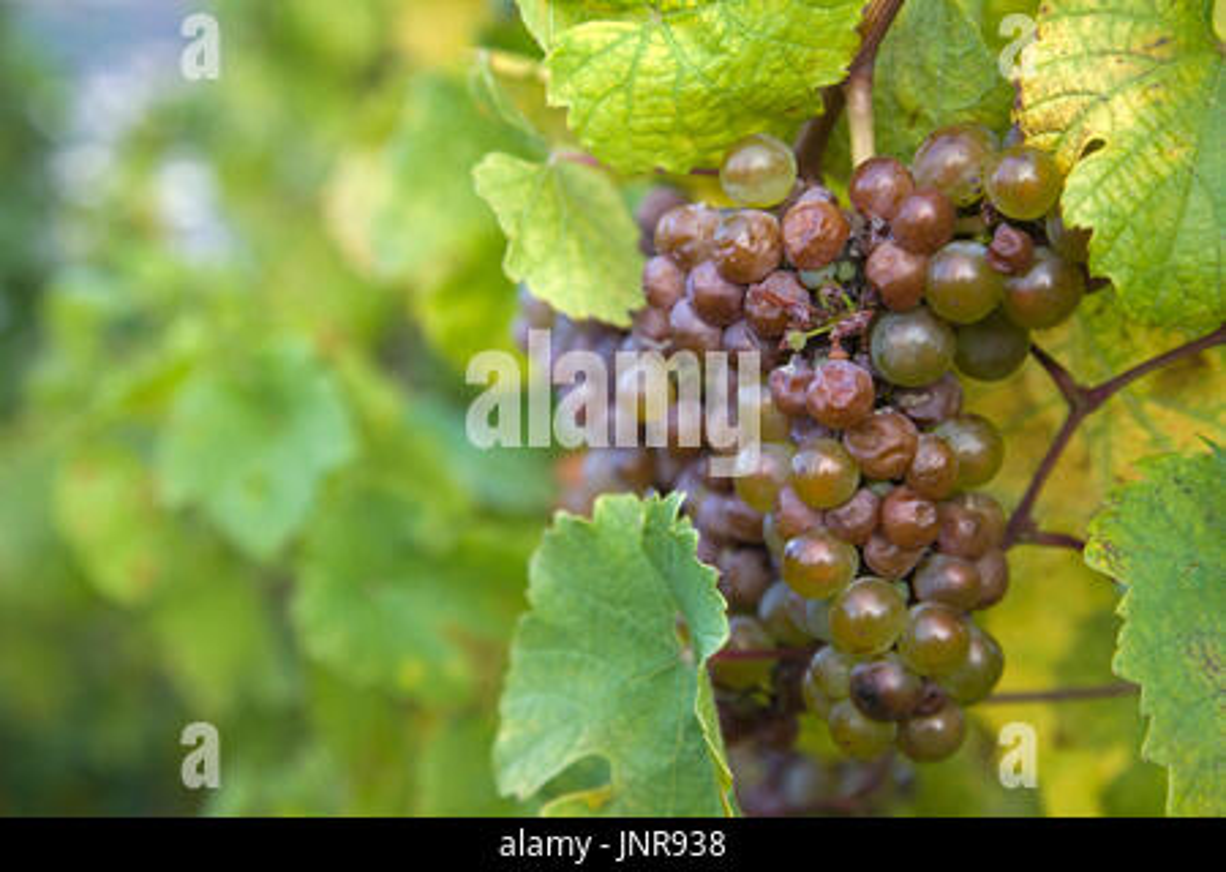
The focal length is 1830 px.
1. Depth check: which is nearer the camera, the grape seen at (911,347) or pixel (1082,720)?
The grape seen at (911,347).
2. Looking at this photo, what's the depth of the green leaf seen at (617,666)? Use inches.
About 14.2 in.
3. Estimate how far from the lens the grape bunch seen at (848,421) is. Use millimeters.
About 319 mm.
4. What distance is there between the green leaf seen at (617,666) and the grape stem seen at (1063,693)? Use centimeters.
About 9.4 cm.
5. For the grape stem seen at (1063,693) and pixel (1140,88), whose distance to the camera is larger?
The grape stem seen at (1063,693).
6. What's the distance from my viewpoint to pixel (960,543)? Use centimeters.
About 32.8 cm.
